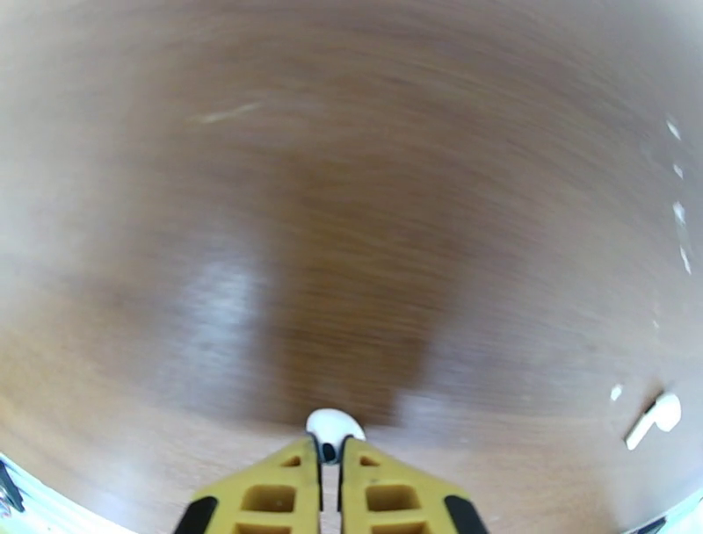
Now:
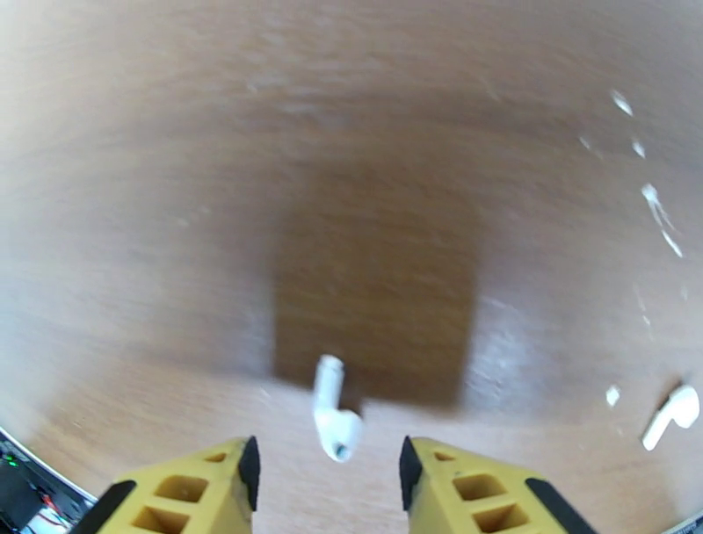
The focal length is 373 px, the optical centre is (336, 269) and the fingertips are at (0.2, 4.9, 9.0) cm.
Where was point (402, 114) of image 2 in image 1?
[510, 64]
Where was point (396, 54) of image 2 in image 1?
[513, 9]
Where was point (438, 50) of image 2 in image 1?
[550, 22]
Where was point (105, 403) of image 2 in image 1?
[41, 356]
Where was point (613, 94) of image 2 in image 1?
[668, 118]
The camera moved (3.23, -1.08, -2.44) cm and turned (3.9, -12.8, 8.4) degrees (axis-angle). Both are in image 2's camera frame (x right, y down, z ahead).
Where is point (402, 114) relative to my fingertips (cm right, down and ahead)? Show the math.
Same point in image 1: (510, 64)
Lens distortion: too large to triangulate
Estimated depth ≈ 8.8 cm
Right of the camera ≈ 1.7 cm
Down from the camera ≈ -4.0 cm
Offset = (right, down, depth) − fingertips = (1.7, -4.0, 8.8) − (0.2, 4.9, 9.0) = (1.5, -8.9, -0.2) cm
Would closing now pinch that exact spot? no
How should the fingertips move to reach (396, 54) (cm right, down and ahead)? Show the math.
Same point in image 1: (513, 9)
Lens distortion: too large to triangulate
Estimated depth ≈ 8.3 cm
Right of the camera ≈ 1.6 cm
Down from the camera ≈ -5.6 cm
Offset = (right, down, depth) − fingertips = (1.6, -5.6, 8.3) − (0.2, 4.9, 9.0) = (1.4, -10.5, -0.7) cm
Would closing now pinch that exact spot? no
